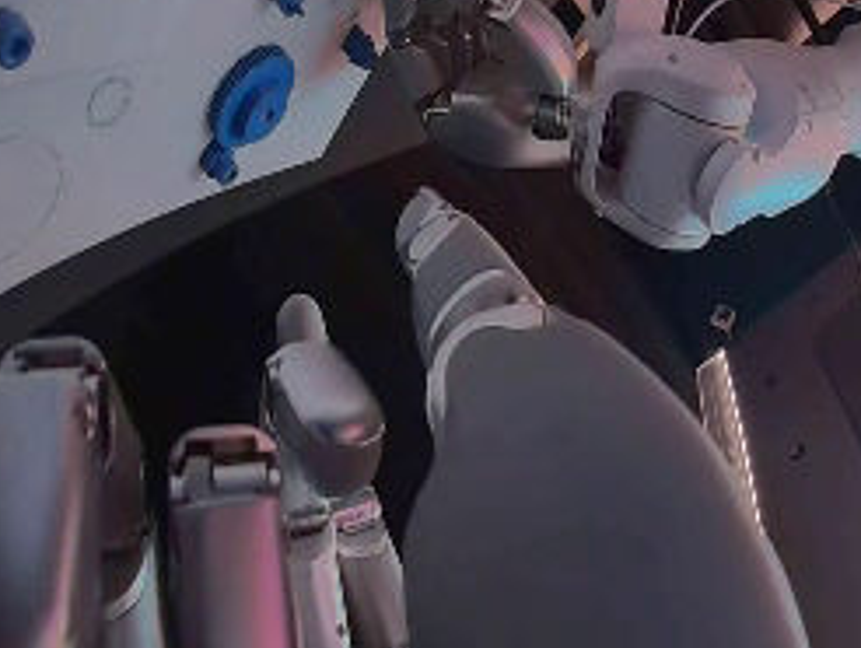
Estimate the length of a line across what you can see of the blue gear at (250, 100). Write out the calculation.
Real size ~ 7.5 cm
Edges: (201, 158), (288, 57)
Size in the image = sqrt((288 - 201)**2 + (158 - 57)**2) = 133 px
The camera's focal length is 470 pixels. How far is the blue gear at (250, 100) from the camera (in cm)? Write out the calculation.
Distance = focal length * real size / size in the image = 470 * 7.5 / 133 = 26.5 cm
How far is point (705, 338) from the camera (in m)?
2.518
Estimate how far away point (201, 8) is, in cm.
17.9
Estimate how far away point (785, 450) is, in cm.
170.3
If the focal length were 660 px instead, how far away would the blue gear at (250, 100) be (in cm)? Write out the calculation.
Distance = focal length * real size / size in the image = 660 * 7.5 / 133 = 37.2 cm
